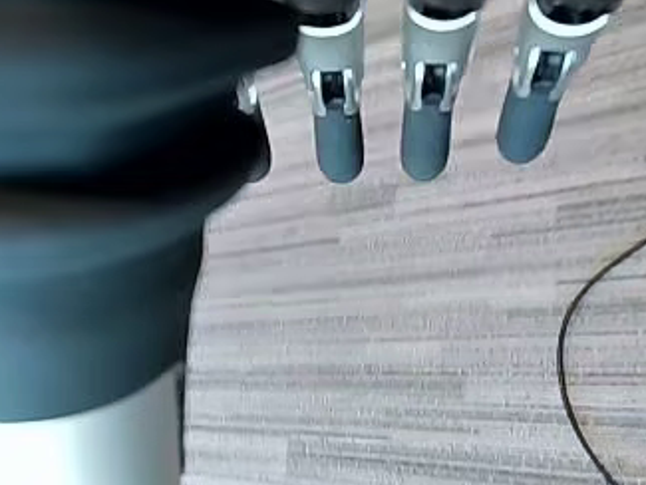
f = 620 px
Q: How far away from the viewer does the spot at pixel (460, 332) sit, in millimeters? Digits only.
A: 725
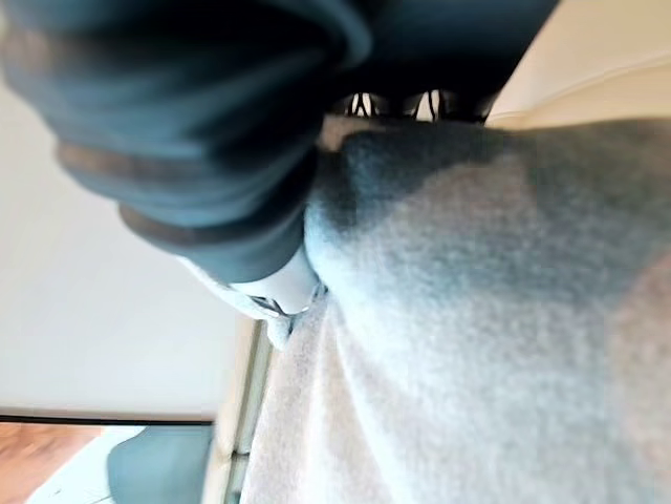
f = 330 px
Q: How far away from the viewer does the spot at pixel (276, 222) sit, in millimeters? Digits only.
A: 74
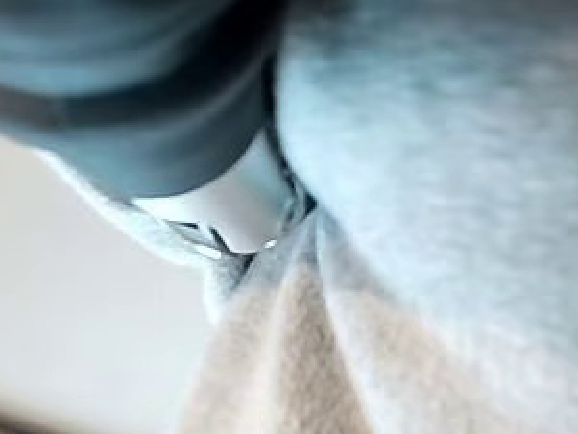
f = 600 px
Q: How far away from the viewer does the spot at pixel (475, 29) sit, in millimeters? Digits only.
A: 69
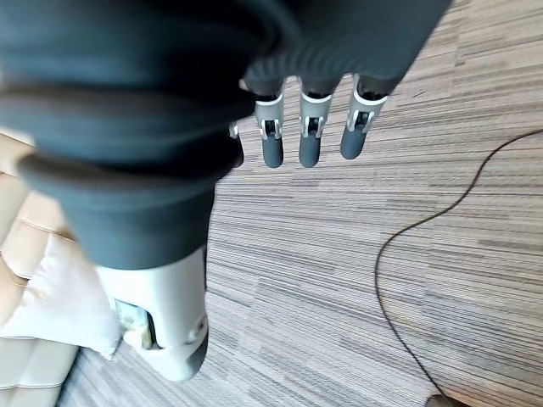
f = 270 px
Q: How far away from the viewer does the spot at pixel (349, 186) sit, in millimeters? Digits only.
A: 765
